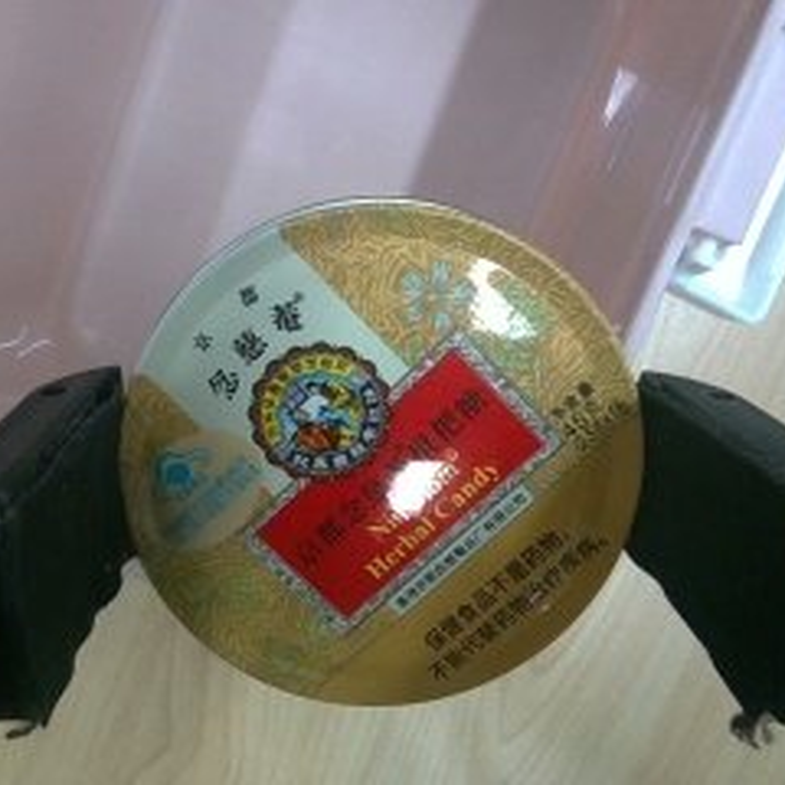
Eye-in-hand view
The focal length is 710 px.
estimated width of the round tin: 7 centimetres
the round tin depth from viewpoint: 9 centimetres
